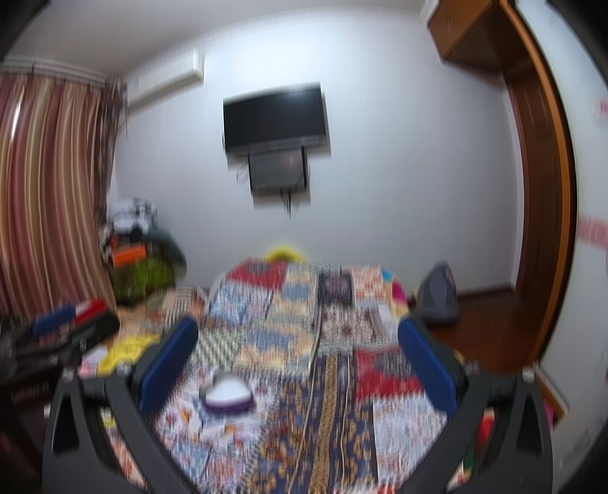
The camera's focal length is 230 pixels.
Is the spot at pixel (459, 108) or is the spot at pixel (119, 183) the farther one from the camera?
spot at pixel (119, 183)
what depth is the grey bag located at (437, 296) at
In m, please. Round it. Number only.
1.3
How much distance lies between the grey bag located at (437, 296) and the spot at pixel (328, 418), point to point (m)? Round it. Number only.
1.4
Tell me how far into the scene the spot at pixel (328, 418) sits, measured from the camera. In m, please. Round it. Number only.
0.3
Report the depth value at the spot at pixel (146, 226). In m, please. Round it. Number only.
1.5
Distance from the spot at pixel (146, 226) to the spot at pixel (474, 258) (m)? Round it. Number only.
2.6
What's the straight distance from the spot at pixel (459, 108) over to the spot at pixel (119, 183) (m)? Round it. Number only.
3.1
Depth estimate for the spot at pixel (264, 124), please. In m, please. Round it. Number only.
1.4
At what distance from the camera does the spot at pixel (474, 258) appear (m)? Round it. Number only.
1.5
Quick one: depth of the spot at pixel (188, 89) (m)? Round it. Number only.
1.5
